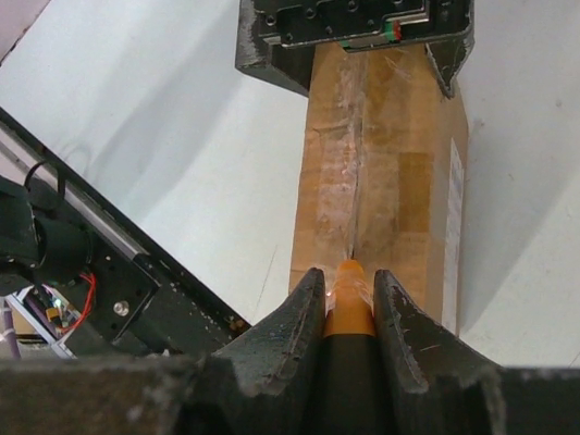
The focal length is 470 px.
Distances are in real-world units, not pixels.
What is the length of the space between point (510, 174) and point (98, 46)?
18.44 inches

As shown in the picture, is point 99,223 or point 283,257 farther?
point 99,223

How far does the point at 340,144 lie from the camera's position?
0.26 m

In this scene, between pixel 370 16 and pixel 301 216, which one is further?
pixel 301 216

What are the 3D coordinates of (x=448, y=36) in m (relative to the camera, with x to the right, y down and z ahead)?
(0.069, -0.078, 0.196)

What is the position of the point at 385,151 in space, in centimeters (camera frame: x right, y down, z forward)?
(5.1, -3.5, 24.5)

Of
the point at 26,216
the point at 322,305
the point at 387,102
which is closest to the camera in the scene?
the point at 322,305

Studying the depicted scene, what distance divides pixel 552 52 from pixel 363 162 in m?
0.27

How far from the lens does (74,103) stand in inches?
21.96

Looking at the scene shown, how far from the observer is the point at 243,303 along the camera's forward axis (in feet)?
1.46

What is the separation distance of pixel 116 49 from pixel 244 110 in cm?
18.0

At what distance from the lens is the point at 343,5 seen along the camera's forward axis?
20.3cm

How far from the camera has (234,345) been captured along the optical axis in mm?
90

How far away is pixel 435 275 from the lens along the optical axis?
0.831 feet

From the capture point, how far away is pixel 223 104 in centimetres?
49.2

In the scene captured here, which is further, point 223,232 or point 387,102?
point 223,232

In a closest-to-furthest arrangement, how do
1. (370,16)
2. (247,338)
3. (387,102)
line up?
(247,338), (370,16), (387,102)

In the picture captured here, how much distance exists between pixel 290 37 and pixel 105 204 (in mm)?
364

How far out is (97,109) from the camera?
1.790 ft

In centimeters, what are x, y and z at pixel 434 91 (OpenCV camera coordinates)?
(7.8, -6.7, 24.3)

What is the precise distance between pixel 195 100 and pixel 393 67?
0.30 metres

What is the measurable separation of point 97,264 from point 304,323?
43.7cm

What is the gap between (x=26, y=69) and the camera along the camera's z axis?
1.940ft
